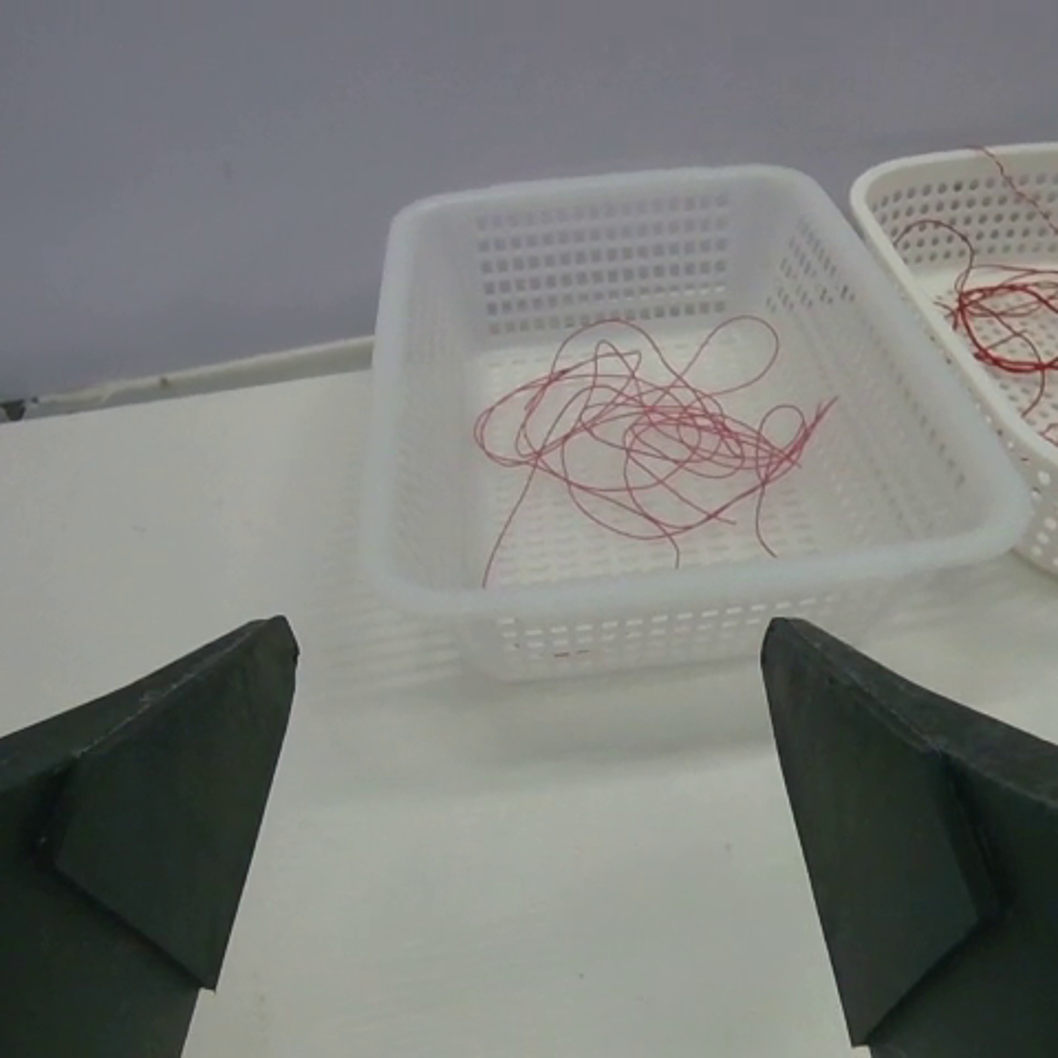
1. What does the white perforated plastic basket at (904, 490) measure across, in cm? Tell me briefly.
The real width of the white perforated plastic basket at (904, 490) is roughly 26 cm.
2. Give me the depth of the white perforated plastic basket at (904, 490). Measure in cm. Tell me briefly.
The camera is separated from the white perforated plastic basket at (904, 490) by 40 cm.
